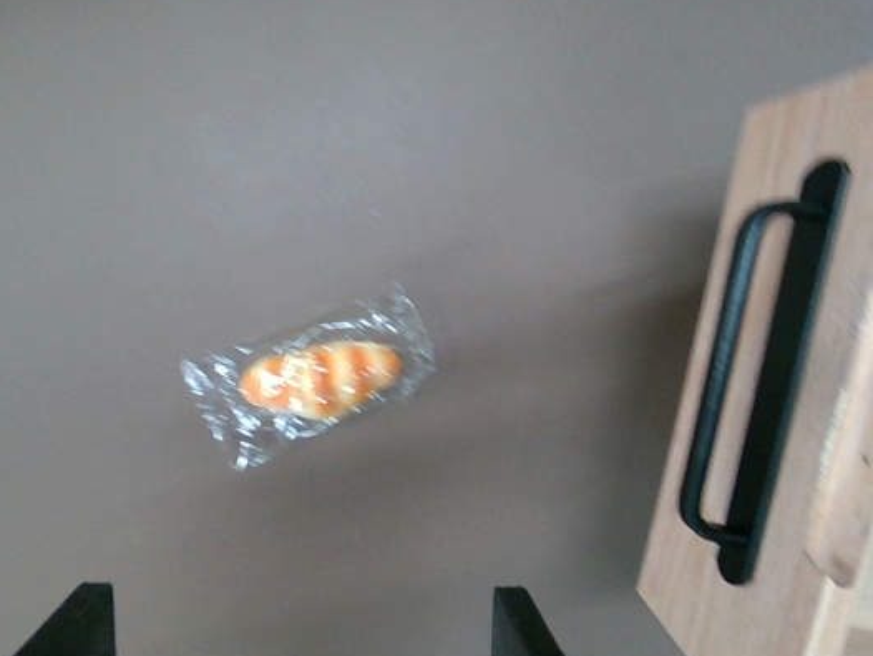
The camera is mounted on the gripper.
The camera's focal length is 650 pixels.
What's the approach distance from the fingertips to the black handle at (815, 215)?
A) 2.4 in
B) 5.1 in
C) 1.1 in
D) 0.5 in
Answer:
B) 5.1 in
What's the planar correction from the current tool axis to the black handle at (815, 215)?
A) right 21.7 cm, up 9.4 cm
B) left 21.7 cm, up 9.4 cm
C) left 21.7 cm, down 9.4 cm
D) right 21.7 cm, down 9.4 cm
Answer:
A) right 21.7 cm, up 9.4 cm
